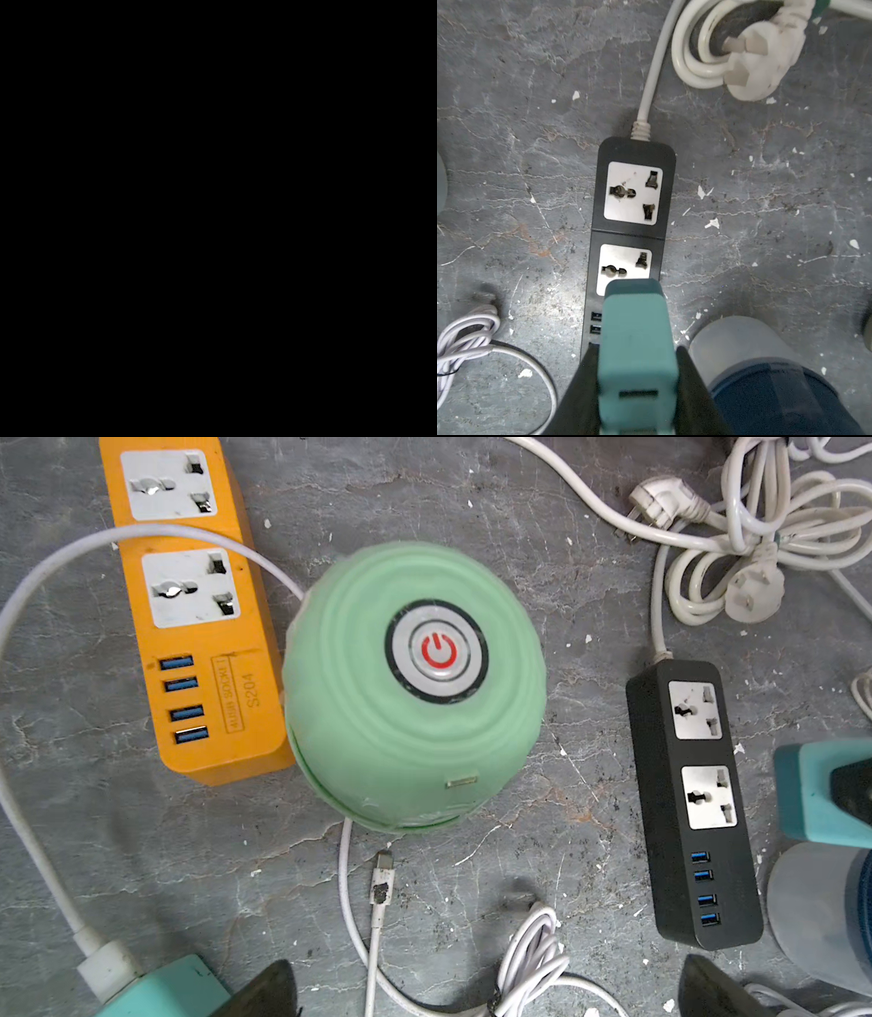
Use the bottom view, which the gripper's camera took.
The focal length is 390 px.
1. Relative to my gripper, is the mint green grinder seen at (416,688) on the left or the right?
A. right B. left
B
2. 7 centimetres forward along the gripper axis — would that still leave it short of the small charge port seen at (462,780)?
A. Yes B. No
B
3. In camera terms, does the TCP go up or down to point at the mint green grinder seen at (416,688)?
A. up B. down
A
